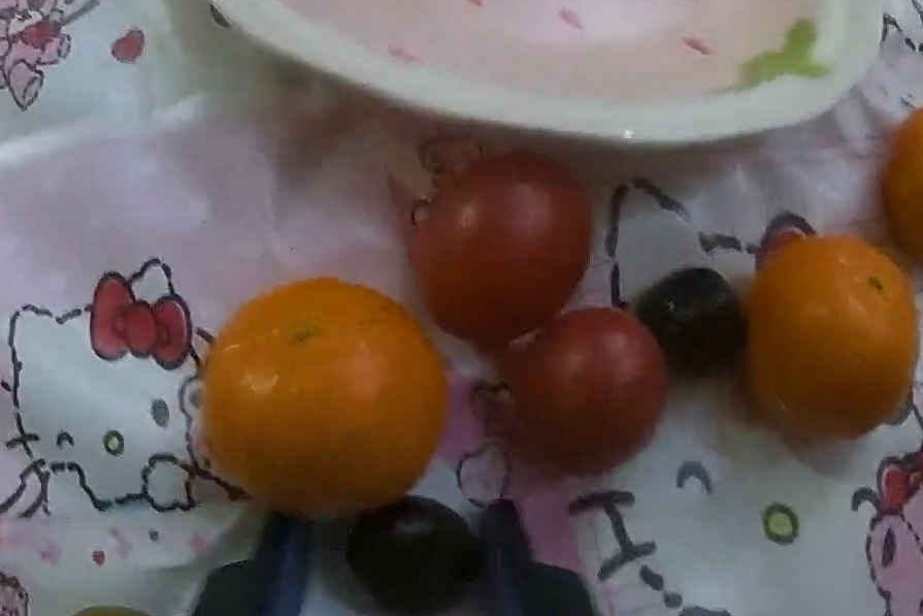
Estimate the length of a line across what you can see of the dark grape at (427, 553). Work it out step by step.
Physical size: about 2.3 cm
Opposite edges: (357, 582), (474, 534)
Size in pixels = sqrt((474 - 357)^2 + (582 - 534)^2) = 126 px
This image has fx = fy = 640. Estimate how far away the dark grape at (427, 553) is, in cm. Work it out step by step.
Distance = focal length * physical size / size in pixels = 640 * 2.3 / 126 = 11.7 cm
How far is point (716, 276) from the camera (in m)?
0.121
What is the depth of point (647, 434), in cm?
11.1
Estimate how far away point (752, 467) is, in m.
0.121
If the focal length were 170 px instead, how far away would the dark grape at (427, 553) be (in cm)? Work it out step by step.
Distance = focal length * physical size / size in pixels = 170 * 2.3 / 126 = 3.1 cm
